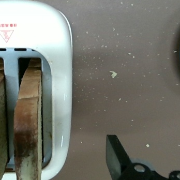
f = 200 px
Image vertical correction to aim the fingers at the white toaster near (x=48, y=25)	up
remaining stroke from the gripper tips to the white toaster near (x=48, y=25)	0.05 meters
